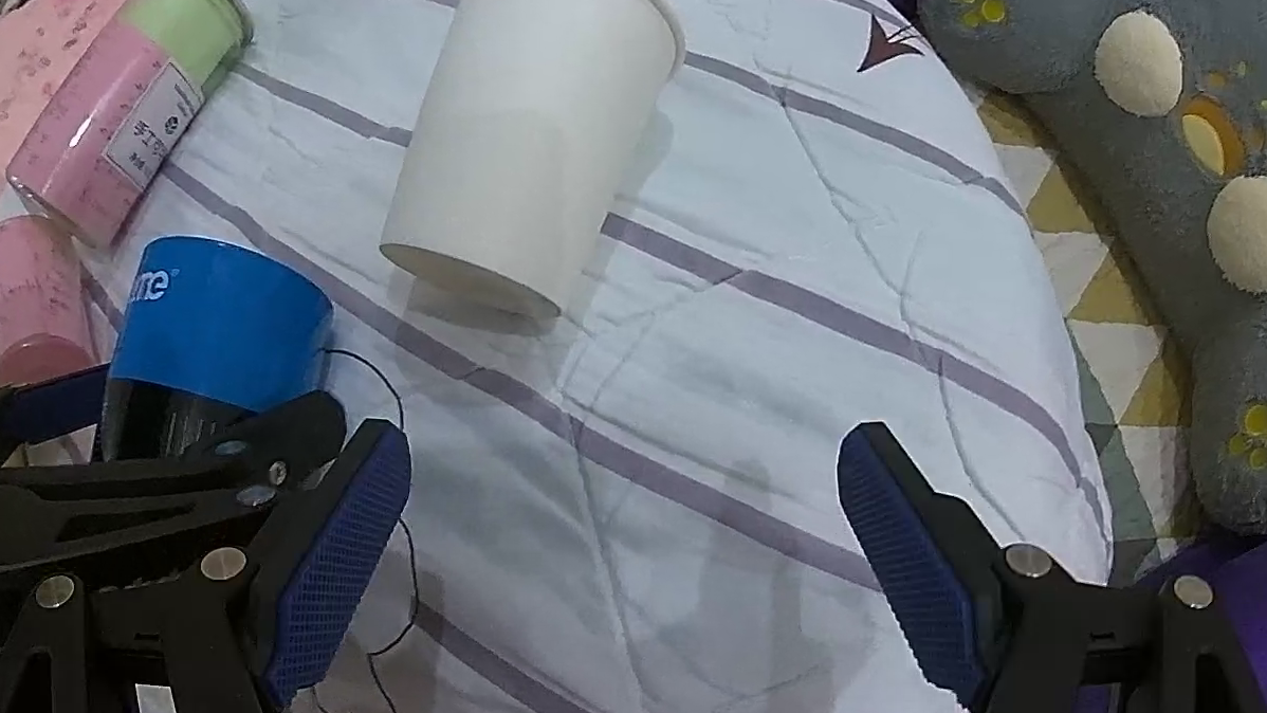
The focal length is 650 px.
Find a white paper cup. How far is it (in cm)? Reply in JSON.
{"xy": [558, 58], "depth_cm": 15.7}
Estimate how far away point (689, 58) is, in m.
0.224
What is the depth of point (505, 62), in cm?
15.7
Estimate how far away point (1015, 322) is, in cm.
16.7
